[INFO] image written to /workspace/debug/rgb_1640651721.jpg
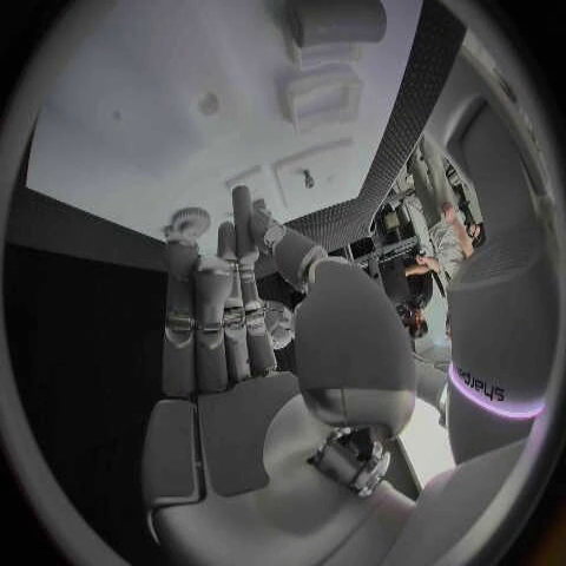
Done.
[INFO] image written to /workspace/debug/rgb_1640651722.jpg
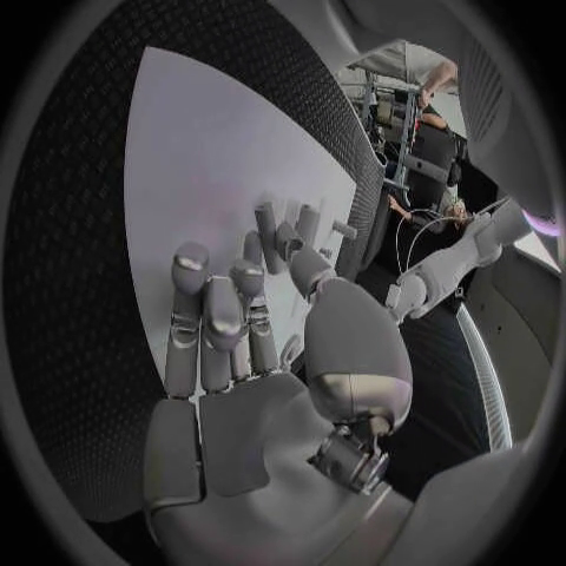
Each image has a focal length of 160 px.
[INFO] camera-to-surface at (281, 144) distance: 5 inches.
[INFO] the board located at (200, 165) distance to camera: 4 inches.
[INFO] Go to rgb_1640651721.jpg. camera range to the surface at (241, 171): 7 inches.
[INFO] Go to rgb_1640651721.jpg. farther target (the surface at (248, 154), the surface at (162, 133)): The surface at (248, 154).
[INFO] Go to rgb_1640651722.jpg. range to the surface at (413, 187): 34 inches.
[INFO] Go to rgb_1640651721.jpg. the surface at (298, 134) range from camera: 6 inches.
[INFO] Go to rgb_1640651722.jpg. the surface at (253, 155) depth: 5 inches.
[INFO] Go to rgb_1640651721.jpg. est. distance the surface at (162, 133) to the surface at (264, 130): 4 inches.
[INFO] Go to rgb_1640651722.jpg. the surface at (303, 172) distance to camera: 7 inches.
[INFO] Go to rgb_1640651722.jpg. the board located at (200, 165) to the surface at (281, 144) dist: 3 inches.
